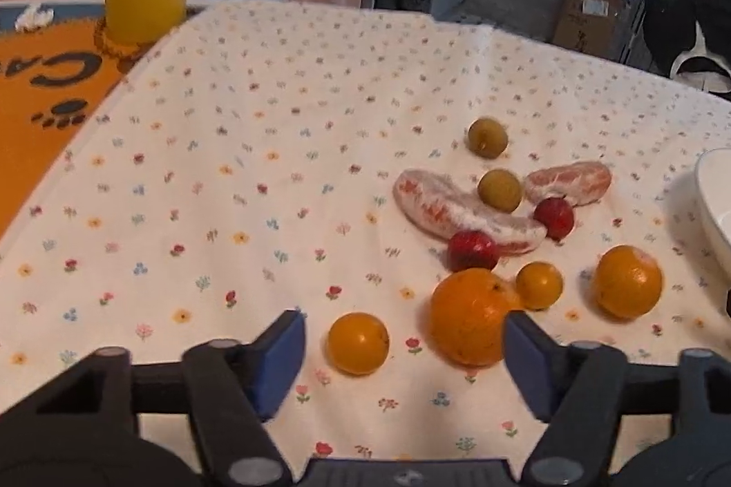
Q: If both were identical tools, which would look larger to this wrist camera, the small smooth orange fruit located at (356, 337) or the red fruit located at (551, 213)?
A: the small smooth orange fruit
Q: Stretching a string straight from the camera to each, which of the small smooth orange fruit located at (356, 337) or the yellow tape roll needs more string?
A: the yellow tape roll
Q: Once the picture is given a quarter turn to the left, is the red fruit located at (551, 213) positioned lower or higher than the small smooth orange fruit located at (356, 337)?
A: higher
Q: If you flipped this picture across its vertical axis, on which side of the small smooth orange fruit located at (356, 337) would the yellow tape roll be: left or right?
A: right
Q: Looking from the camera, where would a wedge on the red fruit located at (551, 213) stop it from drifting sideways into the yellow tape roll, left or right?
A: left
